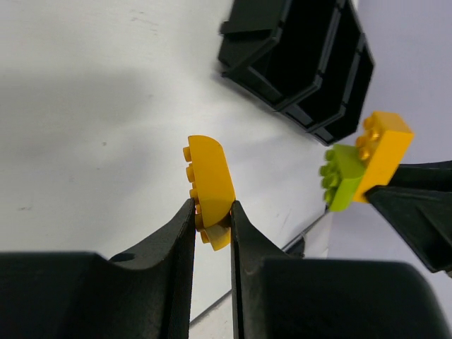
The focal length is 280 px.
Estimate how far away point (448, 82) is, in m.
0.562
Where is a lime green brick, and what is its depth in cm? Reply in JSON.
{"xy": [342, 172], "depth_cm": 19.3}
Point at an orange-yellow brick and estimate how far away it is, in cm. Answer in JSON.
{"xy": [383, 144], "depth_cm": 18.1}
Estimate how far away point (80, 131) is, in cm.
22.0
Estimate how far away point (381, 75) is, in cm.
63.5
